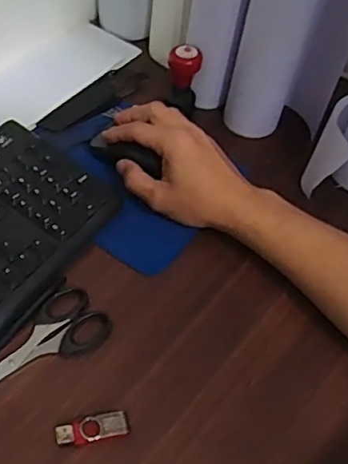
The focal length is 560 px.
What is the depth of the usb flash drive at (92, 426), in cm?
41.1
